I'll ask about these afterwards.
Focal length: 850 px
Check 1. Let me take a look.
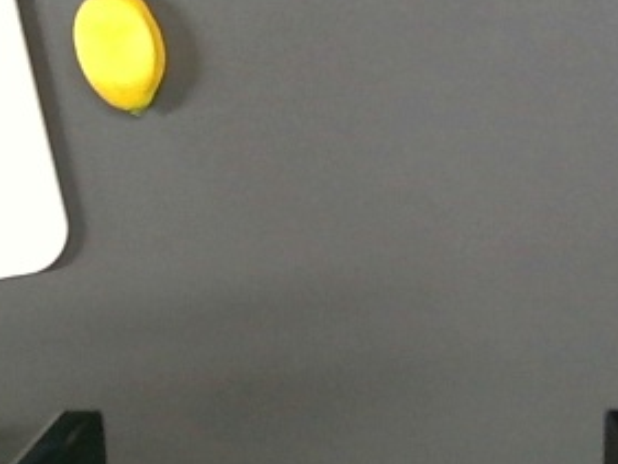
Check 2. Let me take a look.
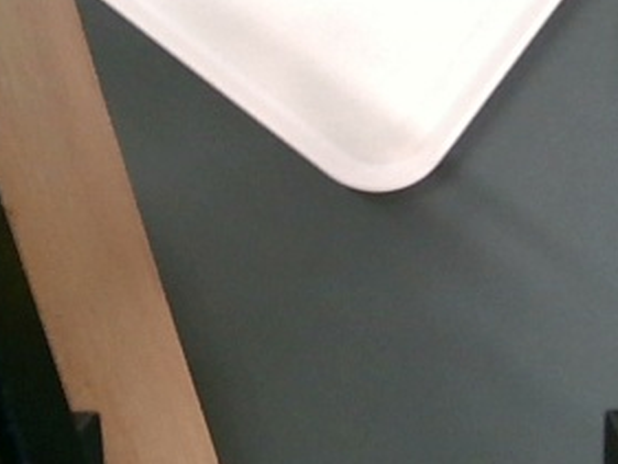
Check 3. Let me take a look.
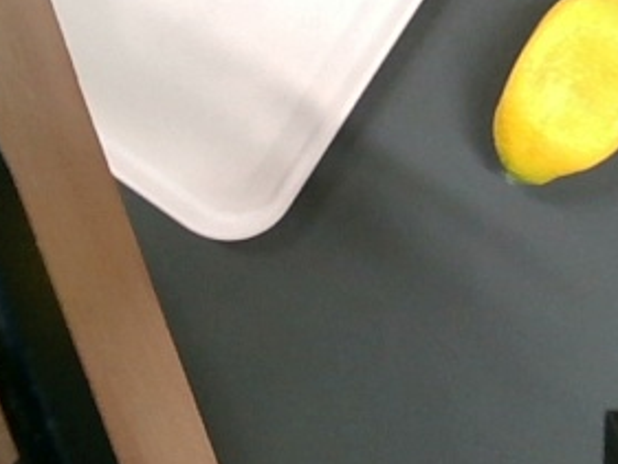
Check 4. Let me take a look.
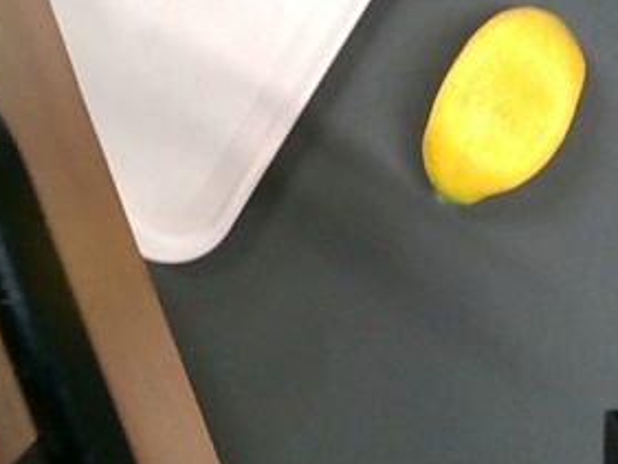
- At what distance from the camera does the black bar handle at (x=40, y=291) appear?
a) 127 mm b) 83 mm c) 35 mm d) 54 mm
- a) 127 mm
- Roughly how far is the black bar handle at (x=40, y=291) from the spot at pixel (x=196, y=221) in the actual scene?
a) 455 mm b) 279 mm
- b) 279 mm
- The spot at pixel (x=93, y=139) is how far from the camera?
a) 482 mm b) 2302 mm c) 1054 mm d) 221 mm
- d) 221 mm
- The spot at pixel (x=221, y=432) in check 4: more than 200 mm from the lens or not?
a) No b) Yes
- b) Yes
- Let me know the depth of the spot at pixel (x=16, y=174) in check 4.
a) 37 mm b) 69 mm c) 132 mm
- c) 132 mm
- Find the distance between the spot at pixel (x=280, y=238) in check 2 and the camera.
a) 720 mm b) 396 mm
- b) 396 mm
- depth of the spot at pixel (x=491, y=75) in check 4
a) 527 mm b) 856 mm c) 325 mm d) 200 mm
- c) 325 mm
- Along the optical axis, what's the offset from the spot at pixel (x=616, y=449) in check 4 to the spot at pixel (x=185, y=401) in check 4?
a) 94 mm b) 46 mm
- a) 94 mm
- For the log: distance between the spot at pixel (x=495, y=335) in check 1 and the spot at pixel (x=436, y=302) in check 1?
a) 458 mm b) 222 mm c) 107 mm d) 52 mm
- d) 52 mm
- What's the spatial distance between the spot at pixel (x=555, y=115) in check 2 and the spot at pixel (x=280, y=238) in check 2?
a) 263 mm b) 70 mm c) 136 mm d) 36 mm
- c) 136 mm
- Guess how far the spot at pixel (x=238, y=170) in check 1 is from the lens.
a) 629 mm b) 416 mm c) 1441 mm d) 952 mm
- a) 629 mm
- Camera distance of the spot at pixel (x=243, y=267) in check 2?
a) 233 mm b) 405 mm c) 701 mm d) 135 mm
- b) 405 mm
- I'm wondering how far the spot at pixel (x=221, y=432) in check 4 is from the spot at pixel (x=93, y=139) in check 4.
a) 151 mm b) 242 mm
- b) 242 mm
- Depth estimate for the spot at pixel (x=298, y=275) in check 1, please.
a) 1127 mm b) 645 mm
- b) 645 mm
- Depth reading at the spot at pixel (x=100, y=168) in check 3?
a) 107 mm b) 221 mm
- b) 221 mm
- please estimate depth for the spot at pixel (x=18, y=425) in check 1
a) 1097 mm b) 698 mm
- b) 698 mm
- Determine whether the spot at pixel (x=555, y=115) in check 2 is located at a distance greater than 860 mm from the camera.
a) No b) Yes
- a) No
